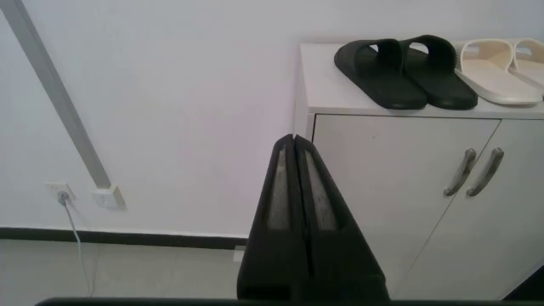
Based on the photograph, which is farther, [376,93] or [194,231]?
[194,231]

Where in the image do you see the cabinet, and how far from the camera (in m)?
(408, 178), 0.379 m

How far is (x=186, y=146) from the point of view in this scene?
658mm

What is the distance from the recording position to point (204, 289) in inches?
32.10

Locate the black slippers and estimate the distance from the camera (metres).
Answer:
(406,71), 0.369 metres

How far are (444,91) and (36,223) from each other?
1119 mm

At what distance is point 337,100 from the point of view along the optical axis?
1.051ft

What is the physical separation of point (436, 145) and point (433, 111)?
51 millimetres

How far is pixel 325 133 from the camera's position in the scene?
329 millimetres

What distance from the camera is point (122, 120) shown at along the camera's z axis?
24.34 inches

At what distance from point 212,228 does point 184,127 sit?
1.190 ft

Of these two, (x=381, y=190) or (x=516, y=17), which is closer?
(x=381, y=190)

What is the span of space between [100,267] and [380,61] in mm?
952

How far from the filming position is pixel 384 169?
0.37 m

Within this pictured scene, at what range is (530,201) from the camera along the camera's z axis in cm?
41.0

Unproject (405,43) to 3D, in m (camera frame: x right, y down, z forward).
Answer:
(0.186, -0.154, 0.370)

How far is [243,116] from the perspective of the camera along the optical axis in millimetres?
605

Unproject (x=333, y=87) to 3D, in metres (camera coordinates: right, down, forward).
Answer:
(0.083, -0.089, 0.350)

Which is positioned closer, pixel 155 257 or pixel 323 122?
pixel 323 122
